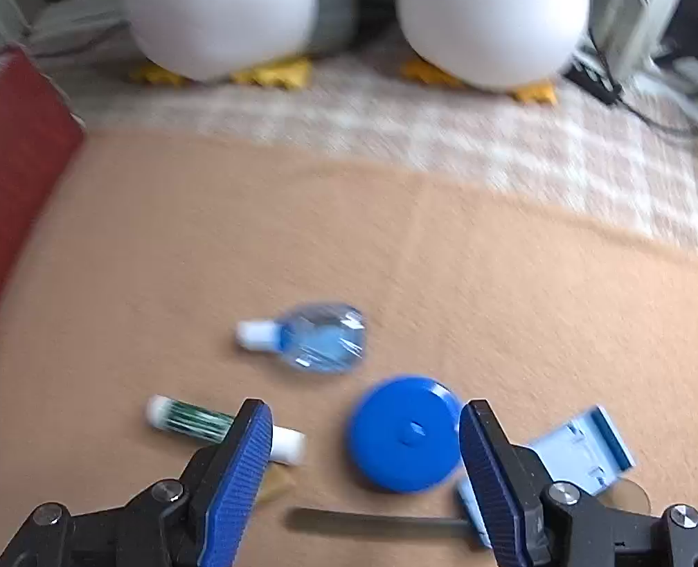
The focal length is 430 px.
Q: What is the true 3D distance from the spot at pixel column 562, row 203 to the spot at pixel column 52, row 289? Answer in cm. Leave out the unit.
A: 31.3
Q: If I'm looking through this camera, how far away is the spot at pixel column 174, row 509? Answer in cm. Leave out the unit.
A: 6.9
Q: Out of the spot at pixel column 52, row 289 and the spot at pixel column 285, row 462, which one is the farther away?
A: spot at pixel column 52, row 289
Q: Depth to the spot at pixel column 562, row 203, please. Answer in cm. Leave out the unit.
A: 22.1
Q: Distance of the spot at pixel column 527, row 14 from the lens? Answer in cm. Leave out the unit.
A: 19.0
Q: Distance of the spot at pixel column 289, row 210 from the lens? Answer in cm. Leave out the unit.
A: 22.9
